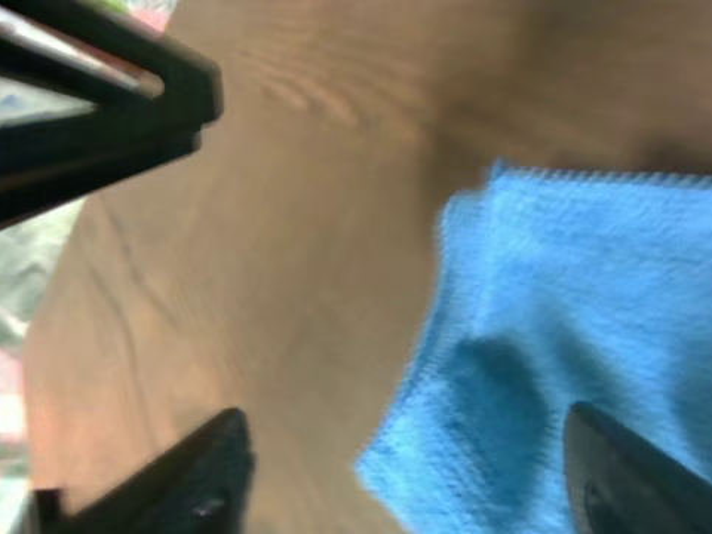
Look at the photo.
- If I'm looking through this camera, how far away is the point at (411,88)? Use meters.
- The depth is 0.243 meters.
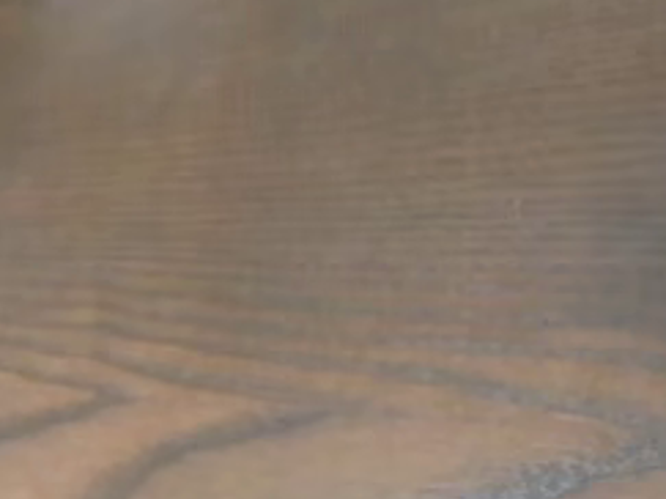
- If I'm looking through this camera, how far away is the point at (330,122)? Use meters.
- The depth is 0.307 meters.
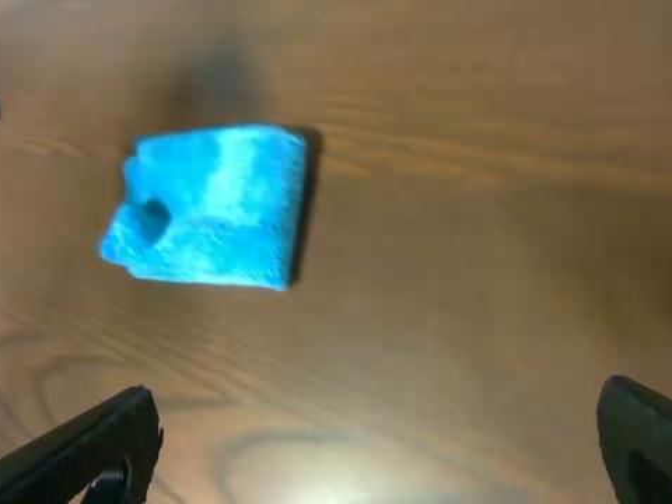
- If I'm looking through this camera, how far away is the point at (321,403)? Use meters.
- The depth is 0.292 meters.
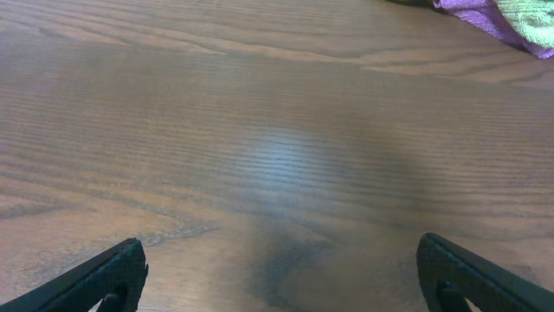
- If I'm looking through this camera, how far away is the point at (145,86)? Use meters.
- The depth is 0.260 meters.
